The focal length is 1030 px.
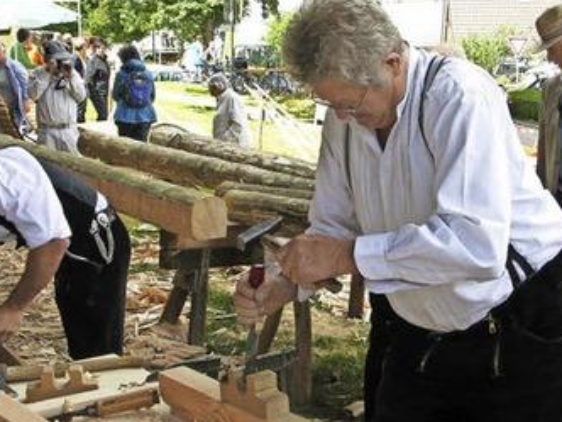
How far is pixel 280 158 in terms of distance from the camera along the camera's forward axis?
11.6 ft

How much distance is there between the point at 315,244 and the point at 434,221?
24 centimetres

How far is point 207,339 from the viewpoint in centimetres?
378

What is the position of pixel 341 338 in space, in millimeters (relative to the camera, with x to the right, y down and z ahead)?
(239, 504, 4060)

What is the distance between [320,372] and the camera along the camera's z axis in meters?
3.82

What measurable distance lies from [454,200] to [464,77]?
0.68ft

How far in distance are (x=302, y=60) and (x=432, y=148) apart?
0.26m

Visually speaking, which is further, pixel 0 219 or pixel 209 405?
pixel 0 219

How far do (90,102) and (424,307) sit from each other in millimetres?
2447

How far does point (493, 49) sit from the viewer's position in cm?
256

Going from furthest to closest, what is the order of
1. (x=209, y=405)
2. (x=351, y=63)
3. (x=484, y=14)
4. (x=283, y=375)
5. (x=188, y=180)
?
(x=188, y=180) → (x=283, y=375) → (x=484, y=14) → (x=209, y=405) → (x=351, y=63)

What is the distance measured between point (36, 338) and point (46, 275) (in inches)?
40.8

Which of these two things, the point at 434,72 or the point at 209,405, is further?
the point at 209,405

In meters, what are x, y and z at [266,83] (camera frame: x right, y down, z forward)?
(-0.04, -0.32, 2.59)

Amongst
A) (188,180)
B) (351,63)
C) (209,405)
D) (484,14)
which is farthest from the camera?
(188,180)

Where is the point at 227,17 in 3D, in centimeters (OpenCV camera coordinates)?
(-11, -41, 221)

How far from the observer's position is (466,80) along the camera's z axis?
1.66 metres

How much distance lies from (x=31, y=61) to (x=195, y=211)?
1240mm

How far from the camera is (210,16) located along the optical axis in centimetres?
223

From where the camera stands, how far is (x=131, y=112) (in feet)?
11.3

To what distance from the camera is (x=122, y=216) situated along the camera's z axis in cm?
337

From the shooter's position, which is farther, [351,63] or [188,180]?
[188,180]

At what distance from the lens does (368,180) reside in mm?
1799
